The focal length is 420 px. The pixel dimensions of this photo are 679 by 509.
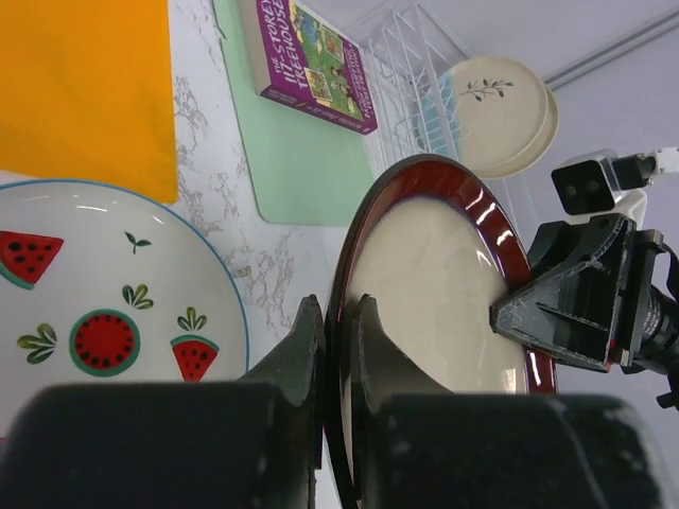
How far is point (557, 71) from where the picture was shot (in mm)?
845

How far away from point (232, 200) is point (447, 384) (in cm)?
25.8

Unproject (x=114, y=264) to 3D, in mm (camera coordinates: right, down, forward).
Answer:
(-154, 6, 275)

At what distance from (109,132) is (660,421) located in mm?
911

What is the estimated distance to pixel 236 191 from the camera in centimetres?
38.3

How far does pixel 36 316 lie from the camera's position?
23.3cm

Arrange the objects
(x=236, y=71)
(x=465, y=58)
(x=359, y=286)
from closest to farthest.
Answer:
(x=359, y=286)
(x=236, y=71)
(x=465, y=58)

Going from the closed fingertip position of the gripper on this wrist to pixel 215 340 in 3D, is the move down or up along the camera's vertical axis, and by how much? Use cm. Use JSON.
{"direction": "down", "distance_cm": 4.5}

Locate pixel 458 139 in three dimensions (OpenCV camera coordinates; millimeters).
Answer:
(190, -196, 697)

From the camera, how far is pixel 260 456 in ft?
0.113

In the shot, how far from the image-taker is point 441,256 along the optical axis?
0.706 ft

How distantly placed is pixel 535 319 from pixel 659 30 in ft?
2.648

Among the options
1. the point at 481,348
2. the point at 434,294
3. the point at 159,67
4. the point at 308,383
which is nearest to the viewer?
the point at 308,383

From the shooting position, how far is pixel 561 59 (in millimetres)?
819

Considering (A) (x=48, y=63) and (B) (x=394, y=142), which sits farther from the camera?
(B) (x=394, y=142)

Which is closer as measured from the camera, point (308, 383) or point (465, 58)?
point (308, 383)

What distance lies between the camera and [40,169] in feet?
0.863

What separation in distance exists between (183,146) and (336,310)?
0.288 meters

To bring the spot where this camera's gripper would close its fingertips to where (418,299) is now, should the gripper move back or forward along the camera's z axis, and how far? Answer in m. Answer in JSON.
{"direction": "forward", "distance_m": 0.047}

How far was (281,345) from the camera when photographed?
10.0 centimetres

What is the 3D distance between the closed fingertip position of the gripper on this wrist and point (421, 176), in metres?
0.082

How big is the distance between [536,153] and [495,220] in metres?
0.536

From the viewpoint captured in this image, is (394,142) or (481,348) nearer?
(481,348)

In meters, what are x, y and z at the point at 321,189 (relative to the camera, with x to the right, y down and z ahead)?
(-0.027, -0.077, 0.482)

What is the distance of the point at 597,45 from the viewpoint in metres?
0.792

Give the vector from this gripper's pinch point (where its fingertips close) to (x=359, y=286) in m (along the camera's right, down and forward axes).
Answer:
(0.007, -0.007, 0.010)

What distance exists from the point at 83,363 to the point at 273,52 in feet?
1.169
